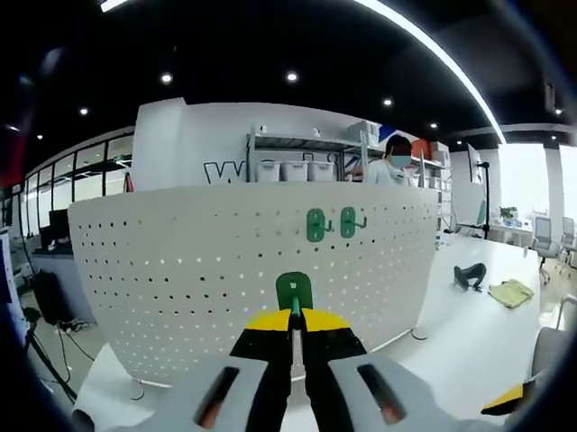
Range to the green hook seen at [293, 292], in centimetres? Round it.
Its depth is about 13cm.
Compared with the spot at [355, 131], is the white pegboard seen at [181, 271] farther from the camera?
no
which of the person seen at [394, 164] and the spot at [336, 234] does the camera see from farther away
I'd go with the person seen at [394, 164].
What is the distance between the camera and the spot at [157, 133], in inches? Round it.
Depth: 73in.
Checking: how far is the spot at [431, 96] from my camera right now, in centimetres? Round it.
Around 216cm.
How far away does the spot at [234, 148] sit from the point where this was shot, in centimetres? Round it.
Roughly 243cm.
